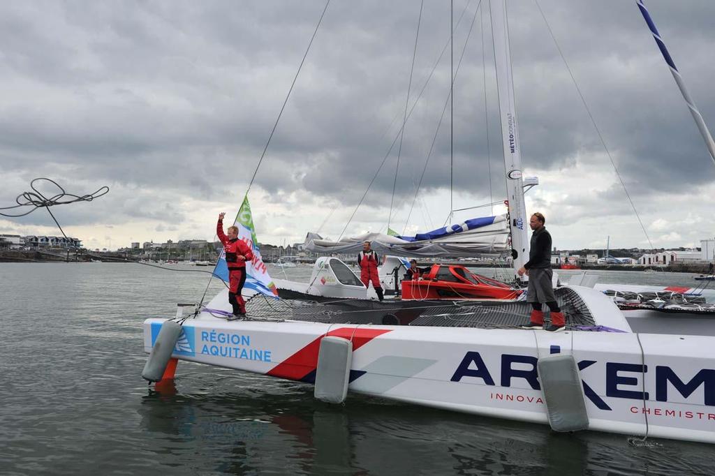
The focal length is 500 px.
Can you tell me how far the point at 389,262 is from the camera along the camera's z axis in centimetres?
1445

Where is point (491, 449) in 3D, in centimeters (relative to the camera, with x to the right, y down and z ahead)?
(118, 187, 439)

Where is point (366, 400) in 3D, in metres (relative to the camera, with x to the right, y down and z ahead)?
(0.10, 1.89, 5.78)

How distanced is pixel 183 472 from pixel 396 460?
1747 mm

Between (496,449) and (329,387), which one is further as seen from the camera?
(329,387)

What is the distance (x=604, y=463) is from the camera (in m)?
4.08

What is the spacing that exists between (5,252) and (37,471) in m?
3.00

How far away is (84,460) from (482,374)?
3.60 meters

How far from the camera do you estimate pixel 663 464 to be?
13.2ft

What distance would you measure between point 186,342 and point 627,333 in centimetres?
482

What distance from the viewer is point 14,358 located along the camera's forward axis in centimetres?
840

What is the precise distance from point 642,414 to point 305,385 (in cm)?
401

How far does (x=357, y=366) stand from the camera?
5219 mm

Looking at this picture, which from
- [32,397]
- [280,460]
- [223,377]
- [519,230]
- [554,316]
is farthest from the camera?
[519,230]

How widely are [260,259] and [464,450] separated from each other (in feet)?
13.3

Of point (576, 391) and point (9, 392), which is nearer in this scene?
point (576, 391)

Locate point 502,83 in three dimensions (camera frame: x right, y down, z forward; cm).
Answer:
(278, -297, 955)

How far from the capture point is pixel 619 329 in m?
5.06

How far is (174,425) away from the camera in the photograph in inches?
202

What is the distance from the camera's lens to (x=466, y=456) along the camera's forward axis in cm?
428

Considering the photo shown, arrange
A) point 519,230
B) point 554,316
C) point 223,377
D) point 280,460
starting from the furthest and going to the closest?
1. point 519,230
2. point 223,377
3. point 554,316
4. point 280,460

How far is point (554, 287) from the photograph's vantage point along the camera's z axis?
736 cm
